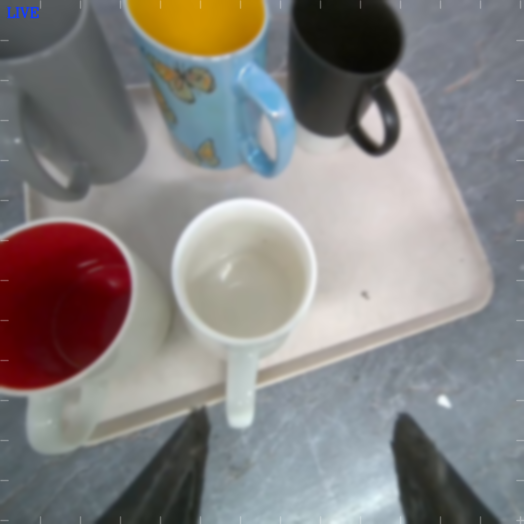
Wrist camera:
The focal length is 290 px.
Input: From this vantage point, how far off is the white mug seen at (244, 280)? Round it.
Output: 10 inches
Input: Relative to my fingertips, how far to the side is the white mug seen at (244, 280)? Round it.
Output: Left by 2 inches
